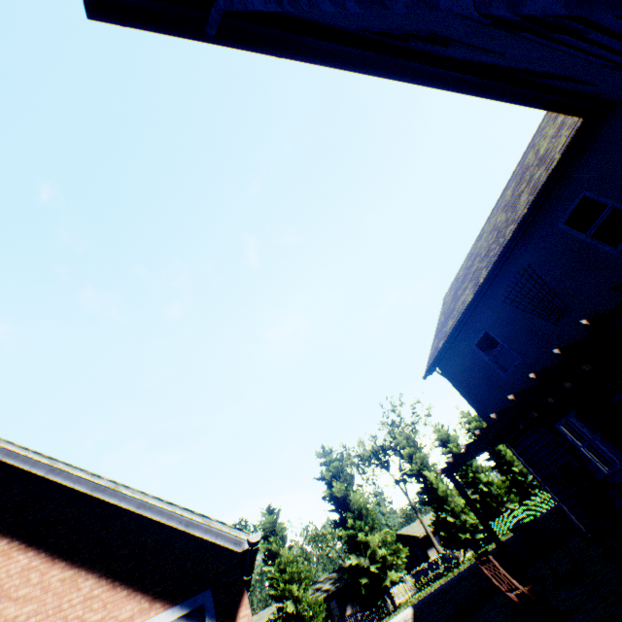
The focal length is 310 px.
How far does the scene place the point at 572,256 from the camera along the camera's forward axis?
8672 millimetres

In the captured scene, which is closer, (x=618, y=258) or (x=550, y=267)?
(x=618, y=258)

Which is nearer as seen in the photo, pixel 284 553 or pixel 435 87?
pixel 435 87

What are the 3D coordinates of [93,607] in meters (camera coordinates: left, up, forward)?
(3.80, -5.19, 5.44)

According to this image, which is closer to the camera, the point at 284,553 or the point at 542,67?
the point at 542,67

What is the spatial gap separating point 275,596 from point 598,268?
29.6 meters

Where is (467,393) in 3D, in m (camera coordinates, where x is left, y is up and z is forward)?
(-6.32, -3.30, 12.52)

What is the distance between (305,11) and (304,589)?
109 feet

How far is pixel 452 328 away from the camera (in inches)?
480

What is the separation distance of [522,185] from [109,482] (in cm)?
1525

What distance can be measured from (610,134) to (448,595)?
13.6 metres

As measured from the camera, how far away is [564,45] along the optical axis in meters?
2.01

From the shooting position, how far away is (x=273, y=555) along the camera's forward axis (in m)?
26.0

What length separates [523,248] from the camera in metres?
9.81

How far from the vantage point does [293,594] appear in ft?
78.9

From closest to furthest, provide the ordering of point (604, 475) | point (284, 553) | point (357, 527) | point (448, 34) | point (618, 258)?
point (448, 34) < point (618, 258) < point (604, 475) < point (284, 553) < point (357, 527)

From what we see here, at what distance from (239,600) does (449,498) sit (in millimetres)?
32725

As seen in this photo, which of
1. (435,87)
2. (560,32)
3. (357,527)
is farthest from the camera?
(357,527)

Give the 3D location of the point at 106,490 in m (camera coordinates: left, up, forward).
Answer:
(4.18, -3.66, 6.35)

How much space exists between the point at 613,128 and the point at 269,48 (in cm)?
864

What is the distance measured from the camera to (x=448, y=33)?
2.58 metres

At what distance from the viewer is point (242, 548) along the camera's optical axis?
600 centimetres

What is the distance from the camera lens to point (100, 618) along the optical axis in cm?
536
